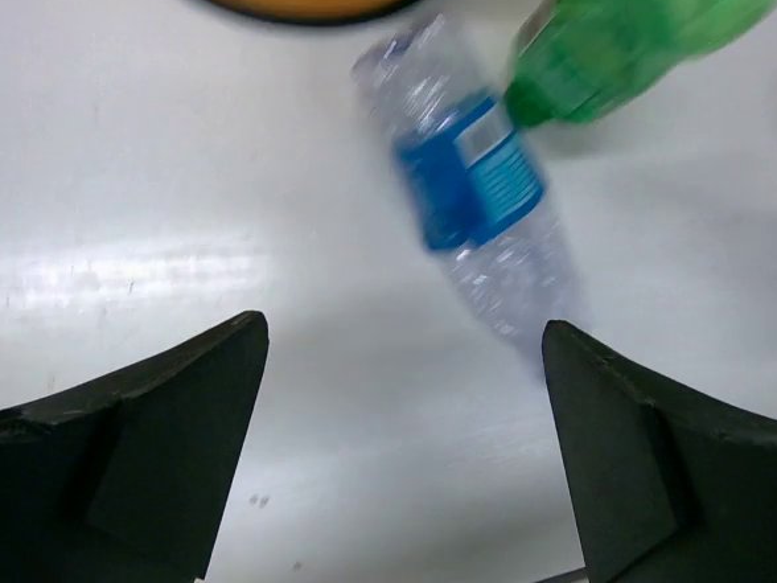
Input: For someone opposite the camera, to bring the blue-capped bottle seen at (485,213) closer to the green bottle seen at (636,11), should I say move it to your right or left?
Output: Left.
Input: If x-coordinates increased from the right edge toward the left edge, would the green bottle seen at (636,11) have a higher x-coordinate than the blue-capped bottle seen at (485,213)?
Output: No.
